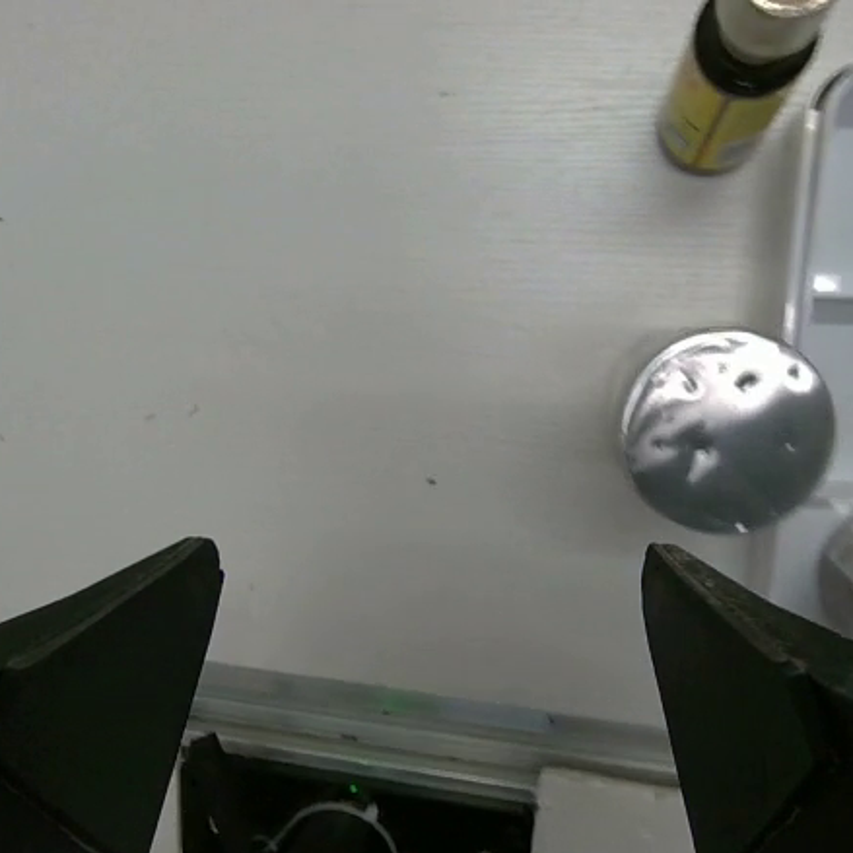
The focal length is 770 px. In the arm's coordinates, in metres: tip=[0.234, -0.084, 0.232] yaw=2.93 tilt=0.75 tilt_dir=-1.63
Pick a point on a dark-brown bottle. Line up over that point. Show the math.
Dark-brown bottle: pixel (731, 78)
Where the gripper would land: (511, 441)
Offset right in the picture ≈ 0.072 m
Offset up in the picture ≈ 0.122 m
Picture right, in the arm's axes = (cos(yaw), sin(yaw)) = (cos(2.93), sin(2.93)) = (-0.978, 0.210)
Picture up, in the arm's axes = (-sin(yaw), cos(yaw)) = (-0.210, -0.978)
Move = offset right × picture right + offset up × picture up = 0.072 × (-0.978, 0.210) + 0.122 × (-0.210, -0.978) = (-0.096, -0.104) m
New position = tip + move = (0.234, -0.084) + (-0.096, -0.104) = (0.138, -0.188) m
Distance to move = √((-0.096)² + (-0.104)²) = 0.142 m
Lined up already (within 0.02 m)? 0.142 ≥ 0.02, so no
